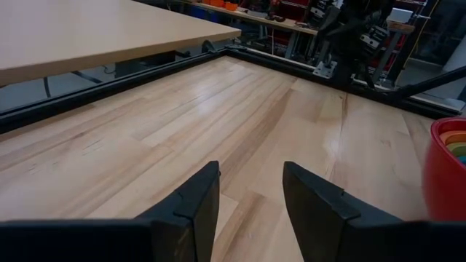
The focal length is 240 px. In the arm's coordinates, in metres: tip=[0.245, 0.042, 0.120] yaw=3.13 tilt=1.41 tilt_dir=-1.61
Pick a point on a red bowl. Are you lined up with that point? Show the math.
Red bowl: pixel (444, 174)
Going straight down, the gripper lands: below the image
Offset right in the image ~ 0.194 m
Offset up in the image ~ 0.084 m
Image right, in the arm's axes = (cos(yaw), sin(yaw)) = (cos(3.13), sin(3.13)) = (-1.000, 0.012)
Image up, in the arm's axes = (-sin(yaw), cos(yaw)) = (-0.012, -1.000)
Move = offset right * image right + offset up * image up = 0.194 * (-1.000, 0.012) + 0.084 * (-0.012, -1.000) = (-0.195, -0.082) m
New position = tip + move = (0.245, 0.042) + (-0.195, -0.082) = (0.050, -0.040) m
Length of the move = sqrt((-0.195)**2 + (-0.082)**2) = 0.212 m
Lined up (within 0.02 m)? 0.212 >= 0.02, so no
